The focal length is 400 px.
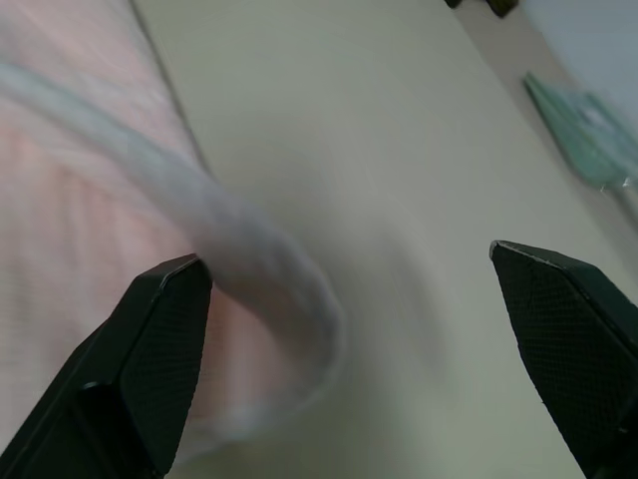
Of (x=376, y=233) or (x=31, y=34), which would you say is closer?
(x=31, y=34)

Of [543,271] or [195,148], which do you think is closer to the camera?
[543,271]

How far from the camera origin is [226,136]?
0.161 metres

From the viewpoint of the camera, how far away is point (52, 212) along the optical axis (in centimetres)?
10.9

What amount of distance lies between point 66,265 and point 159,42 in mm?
110

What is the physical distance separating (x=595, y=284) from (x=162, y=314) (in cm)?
7.7

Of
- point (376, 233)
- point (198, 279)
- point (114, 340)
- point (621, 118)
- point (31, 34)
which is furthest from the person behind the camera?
point (621, 118)

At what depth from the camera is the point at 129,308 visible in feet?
0.218

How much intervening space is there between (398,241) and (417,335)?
4.6 cm

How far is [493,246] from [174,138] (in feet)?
0.372

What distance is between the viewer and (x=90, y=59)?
0.142 meters

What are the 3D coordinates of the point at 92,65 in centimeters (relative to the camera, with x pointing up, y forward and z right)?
(6.3, 14.1, -8.0)

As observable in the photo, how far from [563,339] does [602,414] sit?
0.045ft

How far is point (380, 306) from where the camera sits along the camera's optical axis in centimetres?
16.5

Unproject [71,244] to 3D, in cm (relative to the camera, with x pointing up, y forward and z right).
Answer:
(-0.2, 10.8, -6.7)

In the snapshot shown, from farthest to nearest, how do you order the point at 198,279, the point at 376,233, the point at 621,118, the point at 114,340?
the point at 621,118 > the point at 376,233 > the point at 198,279 > the point at 114,340

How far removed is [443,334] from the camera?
0.174 m

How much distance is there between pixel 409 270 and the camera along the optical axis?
0.606 feet

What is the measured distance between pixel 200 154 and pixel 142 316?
94 mm

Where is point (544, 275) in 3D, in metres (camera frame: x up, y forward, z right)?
(-0.007, 0.079, 0.047)

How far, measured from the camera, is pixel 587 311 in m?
0.066

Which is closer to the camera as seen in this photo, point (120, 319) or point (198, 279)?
point (120, 319)

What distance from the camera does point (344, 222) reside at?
6.97 inches
